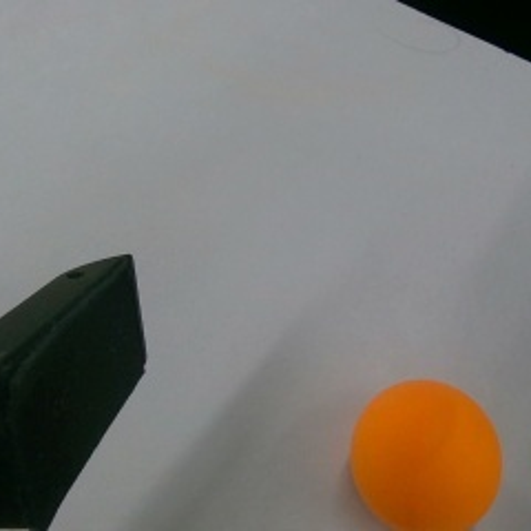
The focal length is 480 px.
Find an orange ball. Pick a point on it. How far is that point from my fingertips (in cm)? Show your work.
Where the fingertips would meet: pixel (370, 274), depth ~ 11.2 cm
Orange ball: pixel (425, 445), depth ~ 11.5 cm
Ahead = object depth - fingertip depth = 11.5 - 11.2 = 0.3 cm
Right of the fingertips ~ 1.4 cm
Down from the fingertips ~ 4.1 cm
Straight-line distance = sqrt(ahead**2 + right**2 + down**2) = sqrt(0.3**2 + 1.4**2 + 4.1**2) = 4.3 cm
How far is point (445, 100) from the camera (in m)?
0.26
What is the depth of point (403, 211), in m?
0.21
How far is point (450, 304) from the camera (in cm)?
18.6
